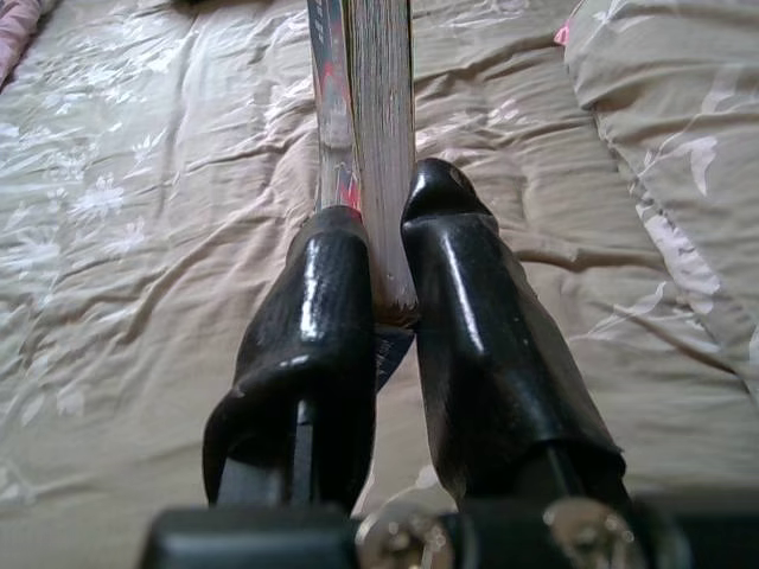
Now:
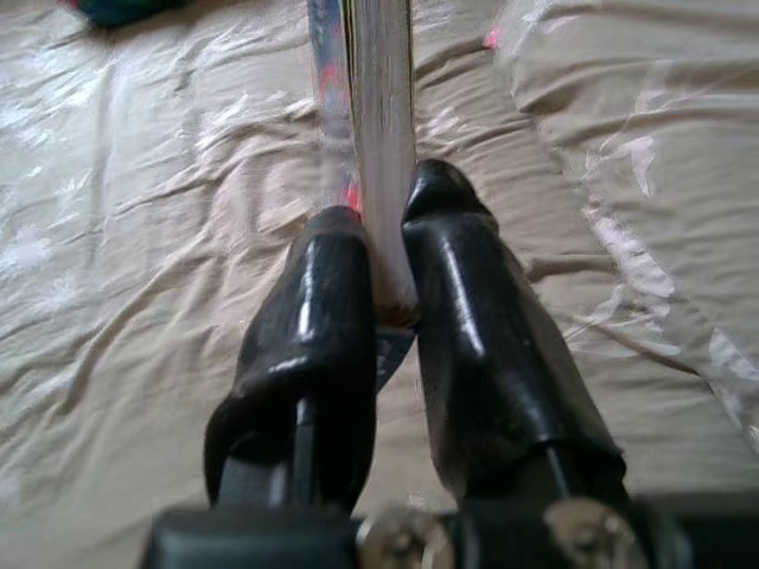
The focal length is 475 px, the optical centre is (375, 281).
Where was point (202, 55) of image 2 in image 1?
[277, 31]
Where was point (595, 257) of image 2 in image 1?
[643, 253]
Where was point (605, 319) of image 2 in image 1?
[646, 312]
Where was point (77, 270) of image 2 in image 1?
[147, 218]
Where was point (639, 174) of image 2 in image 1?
[698, 174]
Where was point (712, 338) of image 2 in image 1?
[752, 336]
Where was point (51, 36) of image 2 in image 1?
[139, 5]
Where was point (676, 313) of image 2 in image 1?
[719, 310]
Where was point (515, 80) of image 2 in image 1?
[580, 76]
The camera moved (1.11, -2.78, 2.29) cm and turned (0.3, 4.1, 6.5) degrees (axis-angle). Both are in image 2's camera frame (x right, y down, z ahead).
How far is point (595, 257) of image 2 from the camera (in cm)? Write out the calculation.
Same point in image 1: (643, 253)
Lens distortion: small
Without the rotation = (643, 253) rotated by (-0.3, -4.1, -6.5) degrees = (595, 229)
Parallax in y = 229 - 257 = -28 px
Pixels from centre = 229 - 281 = -52 px
Depth = (focal length * move down - pixels from centre * move ahead) / parallax = (475 * (-2.78) - (-52) * 2.29) / (-28) = (-1320.5 - (-119.08)) / (-28) = -1201.42 / (-28) = 42.9 cm
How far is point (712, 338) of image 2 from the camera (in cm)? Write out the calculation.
Same point in image 1: (752, 336)
Lens distortion: small
Without the rotation = (752, 336) rotated by (-0.3, -4.1, -6.5) degrees = (703, 297)
Parallax in y = 297 - 338 = -41 px
Pixels from centre = 297 - 281 = 16 px
Depth = (focal length * move down - pixels from centre * move ahead) / parallax = (475 * (-2.78) - 16 * 2.29) / (-41) = (-1320.5 - 36.64) / (-41) = -1357.14 / (-41) = 33.1 cm
